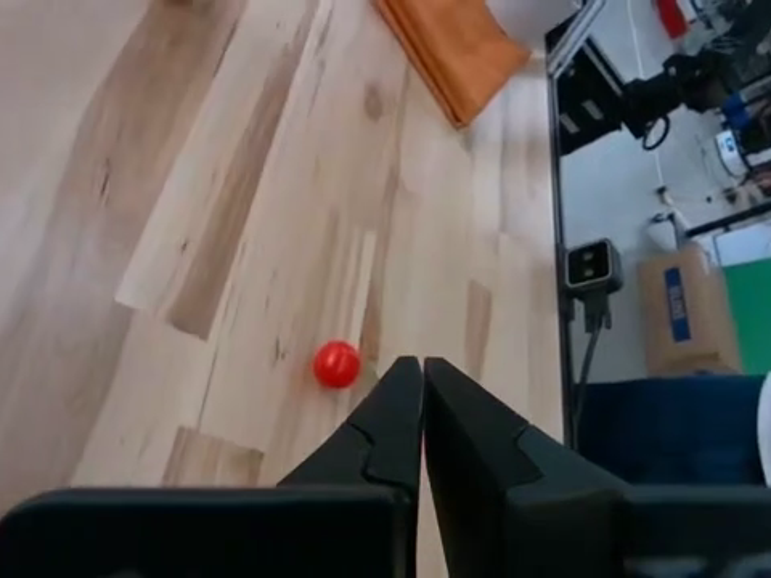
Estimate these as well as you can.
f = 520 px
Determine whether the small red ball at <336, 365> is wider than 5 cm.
No.

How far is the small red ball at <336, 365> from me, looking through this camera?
Around 27.0 cm.

